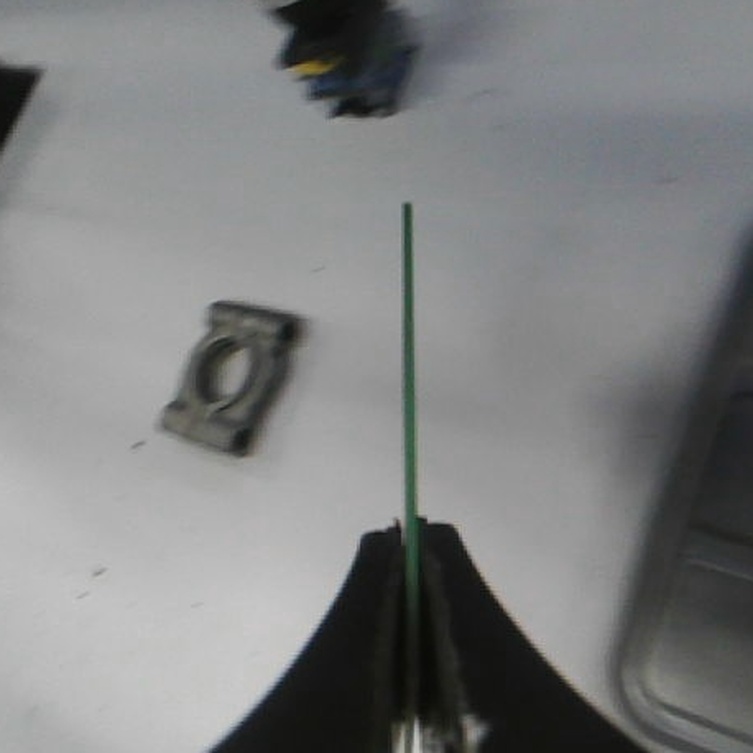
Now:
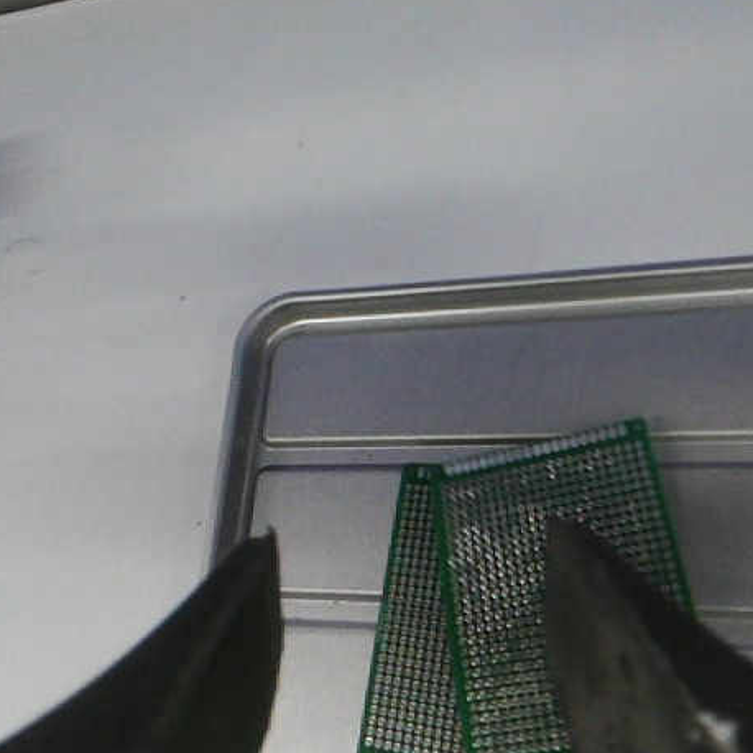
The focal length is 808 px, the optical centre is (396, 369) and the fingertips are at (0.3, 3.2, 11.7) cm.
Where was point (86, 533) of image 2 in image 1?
[518, 417]
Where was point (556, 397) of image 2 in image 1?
out of view
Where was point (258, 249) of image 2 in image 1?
out of view
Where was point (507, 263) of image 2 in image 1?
out of view
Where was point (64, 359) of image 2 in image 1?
[520, 227]
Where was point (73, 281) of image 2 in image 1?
[539, 144]
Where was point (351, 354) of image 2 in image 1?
out of view
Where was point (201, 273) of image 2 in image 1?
[696, 155]
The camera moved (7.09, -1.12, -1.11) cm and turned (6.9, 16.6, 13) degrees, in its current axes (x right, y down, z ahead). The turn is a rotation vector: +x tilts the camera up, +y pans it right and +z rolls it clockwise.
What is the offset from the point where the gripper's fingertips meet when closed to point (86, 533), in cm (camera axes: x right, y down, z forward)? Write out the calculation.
Match in image 1: (518, 417)
Lens distortion: small
With the camera's turn undone = (518, 417) rotated by (-6.9, -16.6, -13) degrees = (303, 513)
Shift in x = 303 - 86 = 217 px
Pixels from centre = 303 - 396 = -93 px
Depth = (focal length * move right - pixels from centre * move ahead) / shift = (808 * 7.09 - (-93) * (-1.11)) / 217 = (5728.72 - 103.23) / 217 = 5625.49 / 217 = 25.9 cm
Right of the camera = (x - centre x) * depth / focal length = (86 - 396) * 25.9 / 808 = -9.9 cm
Down from the camera = (y - centre y) * depth / focal length = (533 - 369) * 25.9 / 808 = 5.3 cm
Offset = (right, down, depth) - fingertips = (-9.9, 5.3, 25.9) - (0.3, 3.2, 11.7) = (-10.2, 2.1, 14.2) cm
Between the fingers? no
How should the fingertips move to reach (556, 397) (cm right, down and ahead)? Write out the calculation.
Match in image 1: out of view, so can't triangulate
Estimated depth ~ 23.1 cm
Right of the camera = (x - centre x) * depth / focal length = (556 - 396) * 23.1 / 808 = 4.6 cm
Down from the camera = (y - centre y) * depth / focal length = (397 - 369) * 23.1 / 808 = 0.8 cm
Offset = (right, down, depth) - fingertips = (4.6, 0.8, 23.1) - (0.3, 3.2, 11.7) = (4.3, -2.4, 11.4) cm
Between the fingers? no
